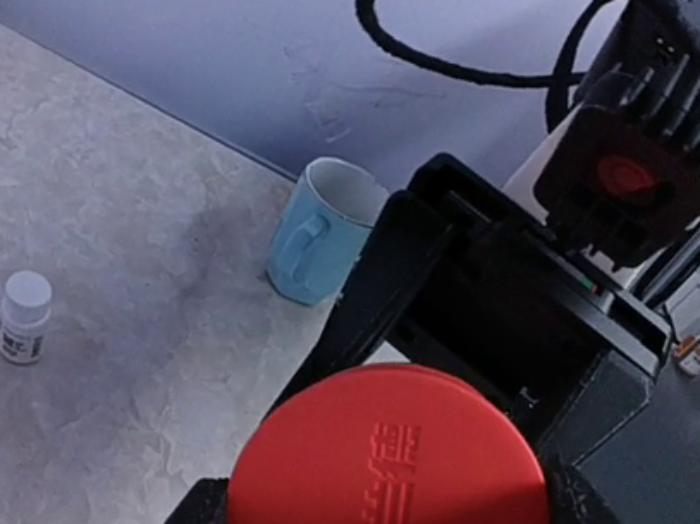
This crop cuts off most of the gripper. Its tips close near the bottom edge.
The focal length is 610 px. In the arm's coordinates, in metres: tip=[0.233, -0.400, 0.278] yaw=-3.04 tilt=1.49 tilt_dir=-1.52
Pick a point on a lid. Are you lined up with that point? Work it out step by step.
Lid: pixel (387, 492)
Where the gripper would land if it went straight down: (384, 502)
Offset right in the picture ≈ -0.009 m
Offset up in the picture ≈ -0.009 m
Picture right, in the arm's axes = (cos(yaw), sin(yaw)) = (cos(-3.04), sin(-3.04)) = (-0.995, -0.101)
Picture up, in the arm's axes = (-sin(yaw), cos(yaw)) = (0.101, -0.995)
Move = offset right × picture right + offset up × picture up = -0.009 × (-0.995, -0.101) + (-0.009) × (0.101, -0.995) = (0.008, 0.010) m
Goal = tip + move = (0.233, -0.400) + (0.008, 0.010) = (0.241, -0.390) m
Length of the move = √(0.008² + 0.010²) = 0.013 m
Lined up (within 0.02 m)? 0.013 < 0.02, so yes
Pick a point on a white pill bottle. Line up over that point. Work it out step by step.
White pill bottle: pixel (28, 294)
Where the gripper would land if it went straight down: (384, 502)
Offset right in the picture ≈ -0.130 m
Offset up in the picture ≈ 0.191 m
Picture right, in the arm's axes = (cos(yaw), sin(yaw)) = (cos(-3.04), sin(-3.04)) = (-0.995, -0.101)
Picture up, in the arm's axes = (-sin(yaw), cos(yaw)) = (0.101, -0.995)
Move = offset right × picture right + offset up × picture up = -0.130 × (-0.995, -0.101) + 0.191 × (0.101, -0.995) = (0.149, -0.177) m
Goal = tip + move = (0.233, -0.400) + (0.149, -0.177) = (0.382, -0.577) m
Length of the move = √(0.149² + (-0.177)²) = 0.231 m
Already lined up (within 0.02 m)? 0.231 ≥ 0.02, so no
